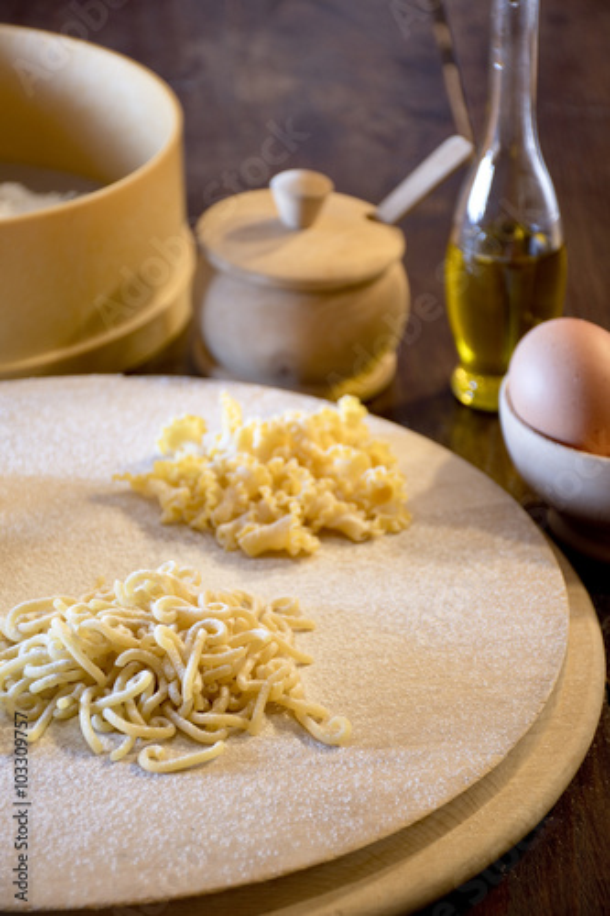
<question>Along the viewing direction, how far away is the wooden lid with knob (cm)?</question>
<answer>70.8 cm.</answer>
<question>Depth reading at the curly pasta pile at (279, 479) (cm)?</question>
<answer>63.9 cm.</answer>
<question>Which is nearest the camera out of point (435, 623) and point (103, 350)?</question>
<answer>Point (435, 623).</answer>
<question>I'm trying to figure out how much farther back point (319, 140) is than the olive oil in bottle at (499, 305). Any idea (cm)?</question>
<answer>22.9 cm.</answer>
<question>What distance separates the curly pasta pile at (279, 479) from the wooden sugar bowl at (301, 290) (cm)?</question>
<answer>9.0 cm.</answer>
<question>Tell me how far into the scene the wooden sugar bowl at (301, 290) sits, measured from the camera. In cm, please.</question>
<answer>69.4 cm.</answer>
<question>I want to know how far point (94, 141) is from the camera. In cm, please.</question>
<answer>80.4 cm.</answer>
